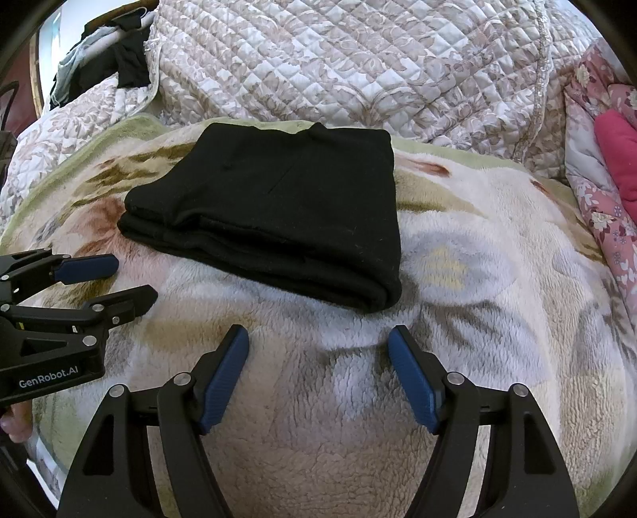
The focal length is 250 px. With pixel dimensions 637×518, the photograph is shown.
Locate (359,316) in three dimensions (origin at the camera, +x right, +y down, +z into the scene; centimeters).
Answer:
(2.3, 2.7, 12.6)

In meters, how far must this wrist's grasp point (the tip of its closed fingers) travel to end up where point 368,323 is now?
0.027

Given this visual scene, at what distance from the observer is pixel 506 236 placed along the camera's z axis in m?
0.167

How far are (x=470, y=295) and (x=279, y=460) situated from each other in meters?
0.138

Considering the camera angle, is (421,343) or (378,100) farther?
(378,100)

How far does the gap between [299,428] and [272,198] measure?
0.131 m

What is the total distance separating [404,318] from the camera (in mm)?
124

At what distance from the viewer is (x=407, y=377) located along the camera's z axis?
0.085 meters

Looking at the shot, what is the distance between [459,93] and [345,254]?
375 millimetres

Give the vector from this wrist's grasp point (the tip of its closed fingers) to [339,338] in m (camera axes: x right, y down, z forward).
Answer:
(0.010, 0.000, -0.012)

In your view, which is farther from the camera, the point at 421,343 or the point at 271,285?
the point at 271,285

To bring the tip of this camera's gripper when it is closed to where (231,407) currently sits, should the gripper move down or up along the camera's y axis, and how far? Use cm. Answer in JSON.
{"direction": "down", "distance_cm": 2.5}

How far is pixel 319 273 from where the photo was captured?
115 mm

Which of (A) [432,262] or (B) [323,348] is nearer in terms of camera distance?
(B) [323,348]

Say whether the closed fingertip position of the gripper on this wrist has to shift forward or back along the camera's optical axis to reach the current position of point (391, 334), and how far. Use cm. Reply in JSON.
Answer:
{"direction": "back", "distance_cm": 2.0}

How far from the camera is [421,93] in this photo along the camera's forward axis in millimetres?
280

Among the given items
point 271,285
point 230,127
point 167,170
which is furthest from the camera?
point 167,170

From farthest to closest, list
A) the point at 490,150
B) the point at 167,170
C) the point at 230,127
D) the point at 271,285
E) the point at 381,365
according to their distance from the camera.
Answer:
the point at 490,150, the point at 167,170, the point at 230,127, the point at 271,285, the point at 381,365

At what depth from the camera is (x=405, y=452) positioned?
75mm

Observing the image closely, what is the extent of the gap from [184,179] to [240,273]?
11.0 centimetres

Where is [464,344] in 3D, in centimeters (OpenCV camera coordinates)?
(7.9, 4.2, 10.9)

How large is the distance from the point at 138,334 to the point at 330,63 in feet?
1.435

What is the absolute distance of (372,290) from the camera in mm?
111

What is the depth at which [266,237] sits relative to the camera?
117mm

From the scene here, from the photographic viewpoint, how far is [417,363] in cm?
8.0

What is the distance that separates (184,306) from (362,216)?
0.378 ft

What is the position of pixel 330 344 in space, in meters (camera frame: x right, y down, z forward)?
(0.007, 0.038, 0.116)
